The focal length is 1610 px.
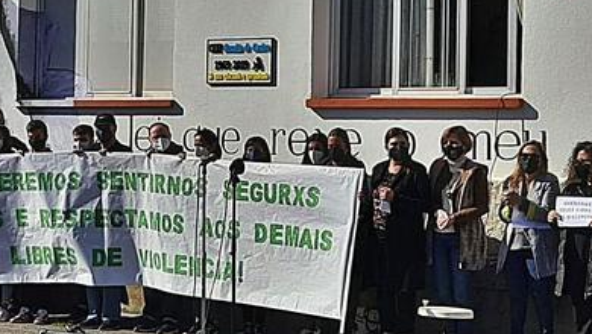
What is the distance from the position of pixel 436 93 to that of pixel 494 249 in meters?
1.98

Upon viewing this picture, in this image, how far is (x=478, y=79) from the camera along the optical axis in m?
15.0

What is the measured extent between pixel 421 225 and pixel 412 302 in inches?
25.8

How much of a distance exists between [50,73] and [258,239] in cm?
457

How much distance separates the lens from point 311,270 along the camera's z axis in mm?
13728

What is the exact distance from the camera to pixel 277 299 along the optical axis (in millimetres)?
13895

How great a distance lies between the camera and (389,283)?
13.6 meters

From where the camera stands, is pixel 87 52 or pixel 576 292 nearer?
pixel 576 292

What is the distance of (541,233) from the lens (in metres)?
13.3

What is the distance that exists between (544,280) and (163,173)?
3464mm

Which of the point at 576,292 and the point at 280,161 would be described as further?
the point at 280,161

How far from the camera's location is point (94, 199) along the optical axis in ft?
48.4

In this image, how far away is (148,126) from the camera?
16.4 meters

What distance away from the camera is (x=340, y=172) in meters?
13.6

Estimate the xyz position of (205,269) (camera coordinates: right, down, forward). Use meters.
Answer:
(-0.72, 0.82, 12.79)

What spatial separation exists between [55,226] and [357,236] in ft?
10.1

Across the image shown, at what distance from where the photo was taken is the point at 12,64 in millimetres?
17499

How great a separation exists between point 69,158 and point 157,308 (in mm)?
1621

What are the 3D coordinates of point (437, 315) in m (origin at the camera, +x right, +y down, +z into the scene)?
(0.98, 1.02, 11.25)

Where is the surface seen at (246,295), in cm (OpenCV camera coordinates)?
(-43, 112, 1407)

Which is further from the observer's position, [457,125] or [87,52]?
[87,52]
